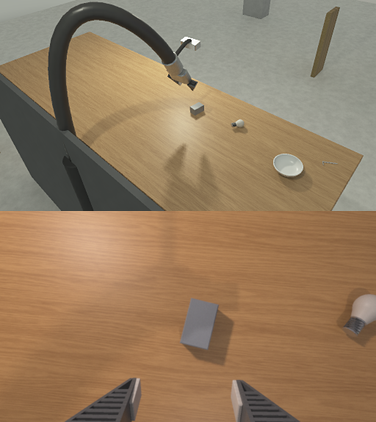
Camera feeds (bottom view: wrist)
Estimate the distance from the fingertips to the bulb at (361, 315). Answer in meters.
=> Approximately 0.232 m.
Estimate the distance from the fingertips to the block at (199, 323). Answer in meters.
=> Approximately 0.123 m.
